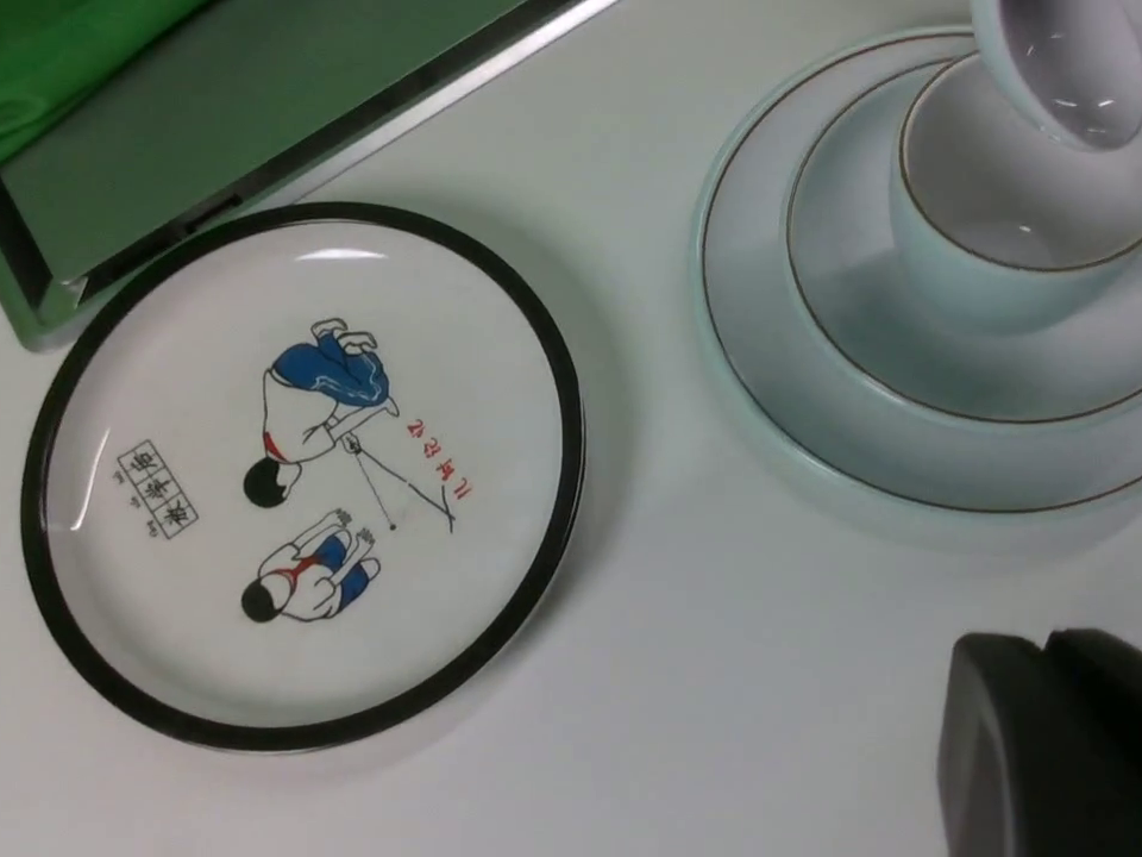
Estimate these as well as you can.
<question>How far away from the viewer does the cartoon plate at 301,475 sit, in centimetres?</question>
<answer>approx. 37.1 centimetres</answer>
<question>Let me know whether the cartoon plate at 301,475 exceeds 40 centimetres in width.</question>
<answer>no</answer>
